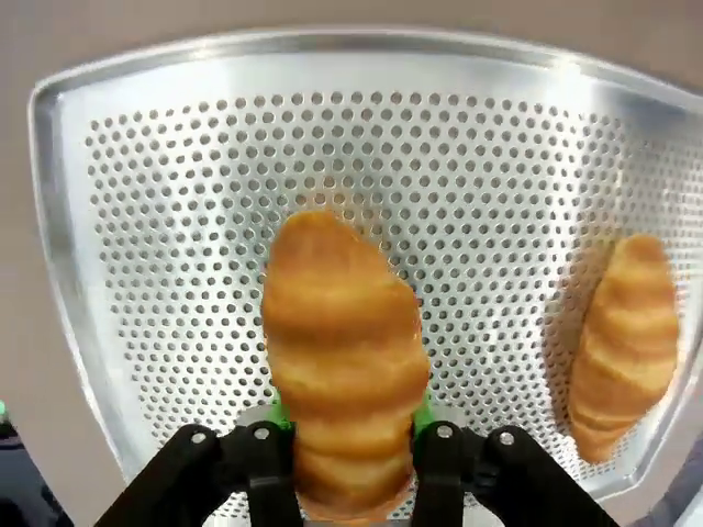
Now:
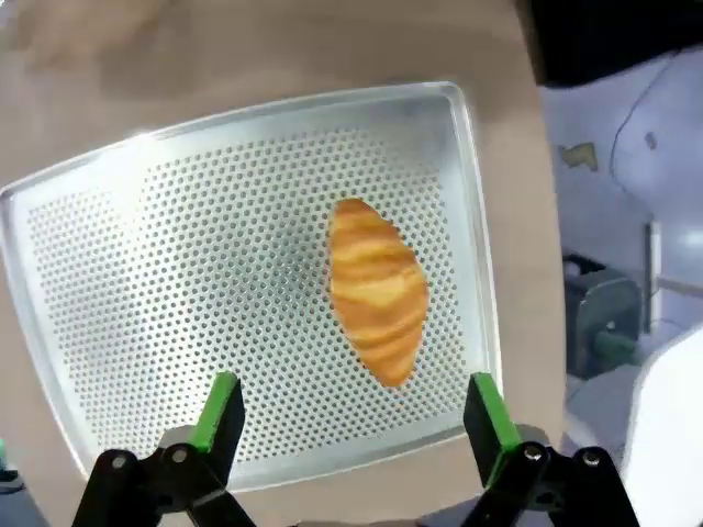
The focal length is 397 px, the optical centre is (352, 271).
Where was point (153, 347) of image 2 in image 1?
hidden
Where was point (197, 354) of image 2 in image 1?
hidden
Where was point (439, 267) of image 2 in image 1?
hidden
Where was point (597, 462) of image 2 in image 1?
on the gripper
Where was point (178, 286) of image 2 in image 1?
hidden
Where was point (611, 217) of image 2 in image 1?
hidden
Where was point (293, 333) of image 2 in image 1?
[504, 386]
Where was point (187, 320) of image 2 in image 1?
hidden
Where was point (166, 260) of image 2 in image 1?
hidden
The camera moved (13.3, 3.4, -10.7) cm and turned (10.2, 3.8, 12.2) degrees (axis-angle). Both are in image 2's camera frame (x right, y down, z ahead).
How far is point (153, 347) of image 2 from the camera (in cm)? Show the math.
In image 1: hidden, so can't triangulate
Depth by eye ≈ 28.8 cm
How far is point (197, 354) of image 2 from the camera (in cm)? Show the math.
In image 1: hidden, so can't triangulate
Depth by eye ≈ 29.6 cm
